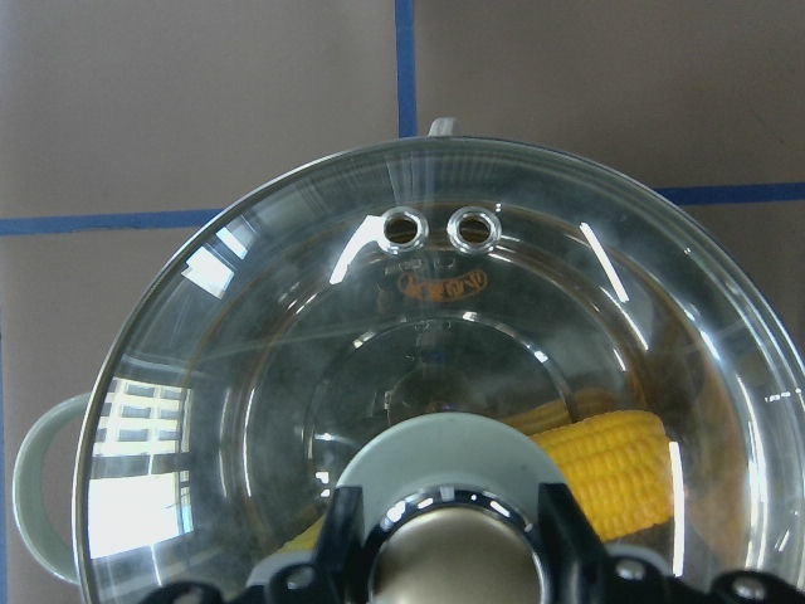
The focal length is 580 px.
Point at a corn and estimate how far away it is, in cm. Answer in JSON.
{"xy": [613, 458], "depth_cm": 22.4}
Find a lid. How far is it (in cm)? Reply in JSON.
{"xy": [395, 282], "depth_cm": 26.0}
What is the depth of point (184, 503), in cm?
21.8
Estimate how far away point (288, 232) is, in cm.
22.3
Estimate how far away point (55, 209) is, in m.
0.331
